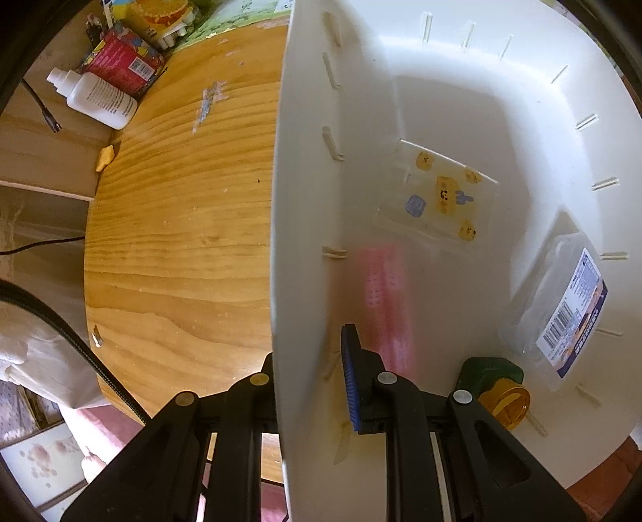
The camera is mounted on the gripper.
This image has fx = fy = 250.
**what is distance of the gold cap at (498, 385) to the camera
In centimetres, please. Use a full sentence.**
The distance between the lens and the gold cap at (498, 385) is 9.5 cm.

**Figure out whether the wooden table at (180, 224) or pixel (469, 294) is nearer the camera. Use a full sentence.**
Measured from the camera, the closer of pixel (469, 294) and the wooden table at (180, 224) is pixel (469, 294).

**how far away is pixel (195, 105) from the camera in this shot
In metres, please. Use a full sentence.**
Looking through the camera, pixel (195, 105) is about 0.168 m away.

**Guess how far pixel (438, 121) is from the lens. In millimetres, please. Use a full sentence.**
Pixel (438, 121) appears at a camera distance of 130 mm.

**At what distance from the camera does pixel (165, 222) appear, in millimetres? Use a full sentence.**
Seen from the camera, pixel (165, 222) lies at a depth of 173 mm.

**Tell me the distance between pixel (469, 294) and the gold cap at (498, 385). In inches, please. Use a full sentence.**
A string stretched from pixel (469, 294) to the gold cap at (498, 385) would measure 2.3 in.

